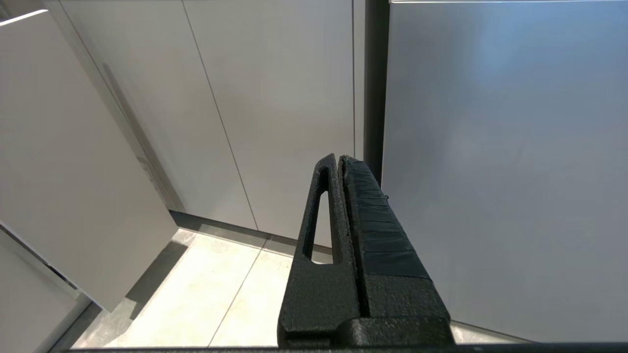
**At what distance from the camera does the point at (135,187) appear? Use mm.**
About 842 millimetres.

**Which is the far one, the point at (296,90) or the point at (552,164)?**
The point at (296,90).

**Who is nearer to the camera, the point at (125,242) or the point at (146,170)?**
The point at (125,242) is in front.

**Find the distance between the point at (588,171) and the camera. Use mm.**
Somewhere near 434 millimetres.

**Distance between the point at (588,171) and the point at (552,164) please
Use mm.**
About 44 millimetres, straight-line.

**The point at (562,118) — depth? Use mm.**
It's 401 millimetres away.

